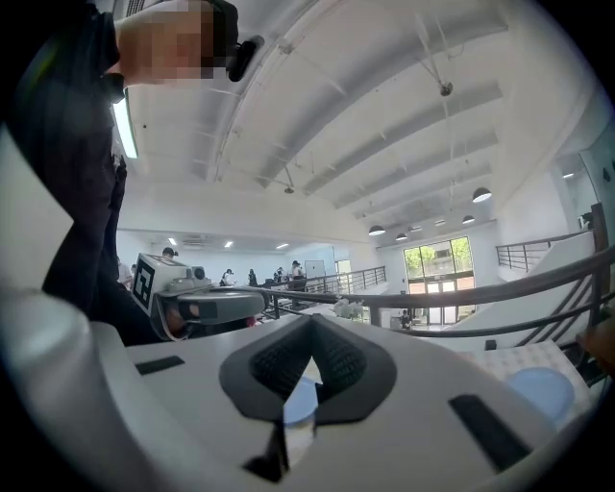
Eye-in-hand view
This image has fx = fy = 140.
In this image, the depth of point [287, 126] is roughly 218.3 centimetres.
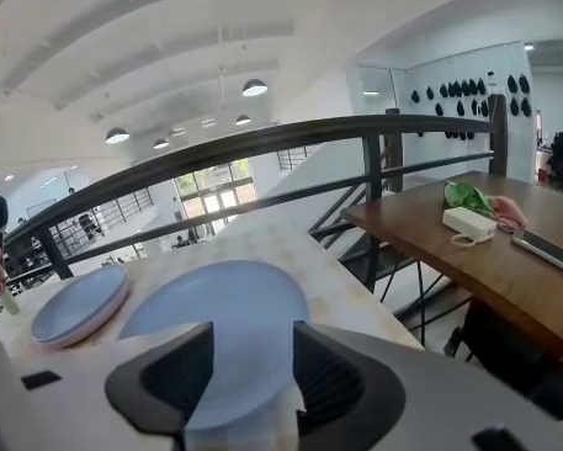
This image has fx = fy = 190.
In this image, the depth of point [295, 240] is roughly 41.5 centimetres.
